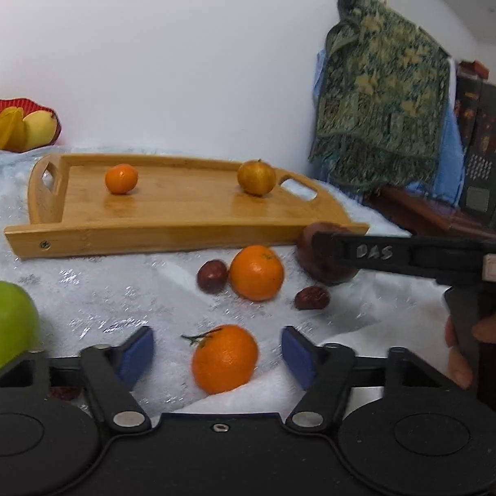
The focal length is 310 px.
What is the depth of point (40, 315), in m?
0.166
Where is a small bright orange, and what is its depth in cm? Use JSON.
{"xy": [123, 176], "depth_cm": 31.4}
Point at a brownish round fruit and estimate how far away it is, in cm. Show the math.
Position in the image: (213, 273)
Opposite edges: (212, 260), (212, 293)
Size in pixels = 293 - 260 = 33 px
Real size ≈ 2.5 cm
Depth = focal length * real size / size in pixels = 310 * 2.5 / 33 = 23.5 cm
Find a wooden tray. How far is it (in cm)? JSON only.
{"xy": [184, 203], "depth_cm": 33.9}
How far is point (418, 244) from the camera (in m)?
0.125
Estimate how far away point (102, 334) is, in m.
0.170
